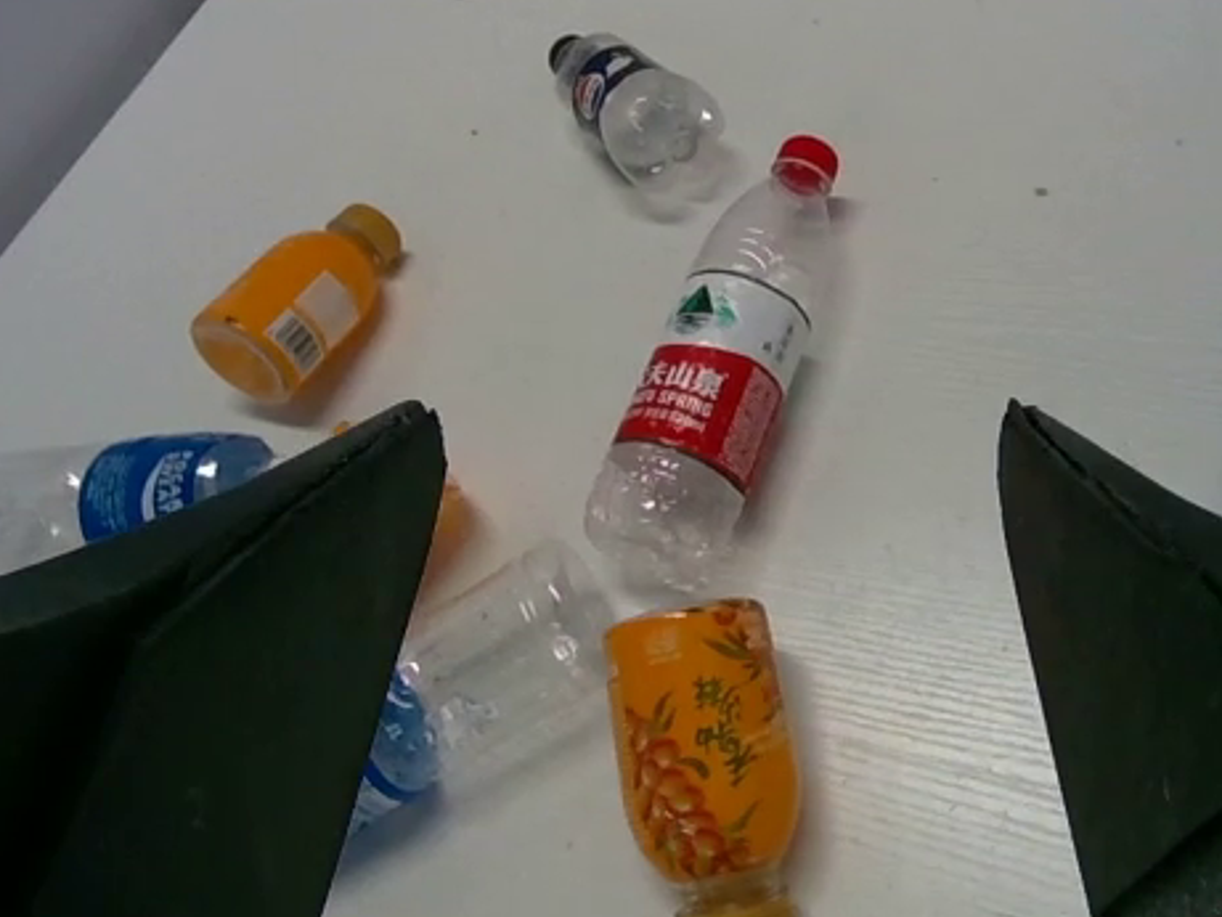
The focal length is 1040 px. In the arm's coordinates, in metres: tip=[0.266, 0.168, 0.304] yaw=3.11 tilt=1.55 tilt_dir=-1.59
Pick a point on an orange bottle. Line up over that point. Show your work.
Orange bottle: pixel (711, 791)
Where the gripper would land: (958, 842)
Gap right in the picture ≈ -0.073 m
Gap up in the picture ≈ 0.007 m
Picture right, in the arm's axes = (cos(yaw), sin(yaw)) = (cos(3.11), sin(3.11)) = (-1.000, 0.032)
Picture up, in the arm's axes = (-sin(yaw), cos(yaw)) = (-0.032, -1.000)
Move = gap right * picture right + gap up * picture up = -0.073 * (-1.000, 0.032) + 0.007 * (-0.032, -1.000) = (0.073, -0.009) m
Goal = tip + move = (0.266, 0.168) + (0.073, -0.009) = (0.339, 0.159) m
Distance to move = sqrt(0.073^2 + (-0.009)^2) = 0.074 m
Lined up before moving (within 0.02 m)? 0.074 >= 0.02, so no
